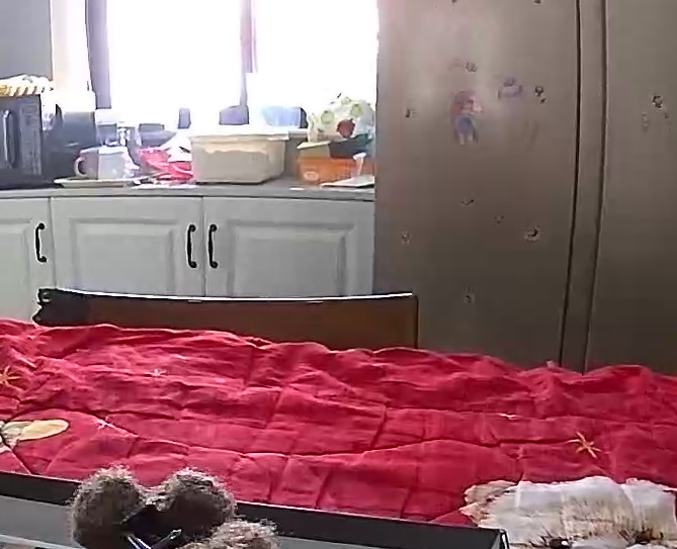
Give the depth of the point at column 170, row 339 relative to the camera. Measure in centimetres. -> 69.2 centimetres
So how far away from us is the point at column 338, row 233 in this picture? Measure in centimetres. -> 187.2 centimetres
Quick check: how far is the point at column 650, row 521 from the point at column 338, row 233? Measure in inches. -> 59.0 inches
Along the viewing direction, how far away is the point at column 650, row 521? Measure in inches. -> 16.0 inches
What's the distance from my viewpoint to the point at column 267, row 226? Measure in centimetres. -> 189.8 centimetres
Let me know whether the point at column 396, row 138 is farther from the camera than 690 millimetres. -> Yep
